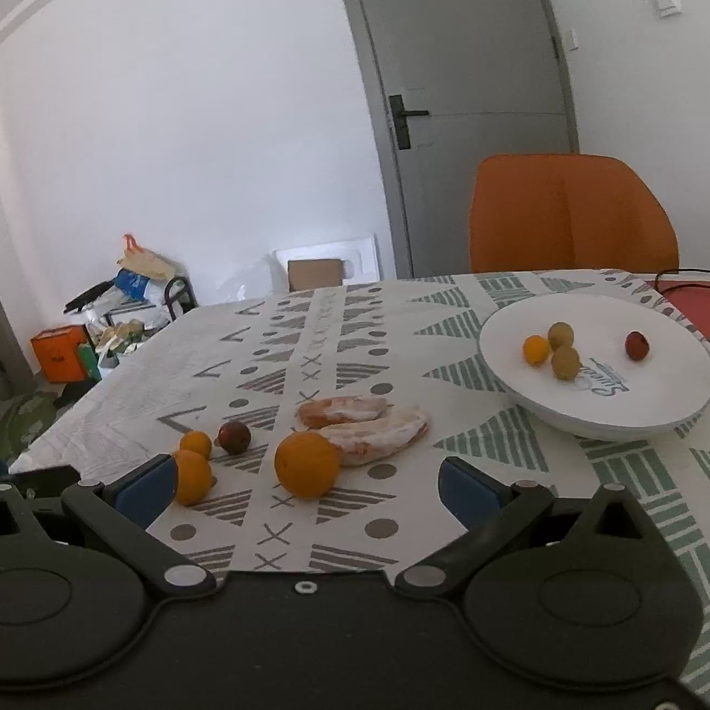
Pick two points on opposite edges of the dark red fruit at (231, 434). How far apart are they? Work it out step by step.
Actual size ~ 2.6 cm
Edge pixels: (221, 426), (248, 447)
Size in pixels = sqrt((248 - 221)**2 + (447 - 426)**2) = 34 px
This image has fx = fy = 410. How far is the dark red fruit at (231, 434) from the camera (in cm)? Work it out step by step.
Depth = focal length * actual size / size in pixels = 410 * 2.6 / 34 = 31.4 cm
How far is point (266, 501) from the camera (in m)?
0.259
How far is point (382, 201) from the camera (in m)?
1.634
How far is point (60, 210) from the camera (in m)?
1.936
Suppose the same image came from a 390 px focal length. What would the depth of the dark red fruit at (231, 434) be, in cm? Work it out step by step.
Depth = focal length * actual size / size in pixels = 390 * 2.6 / 34 = 29.8 cm
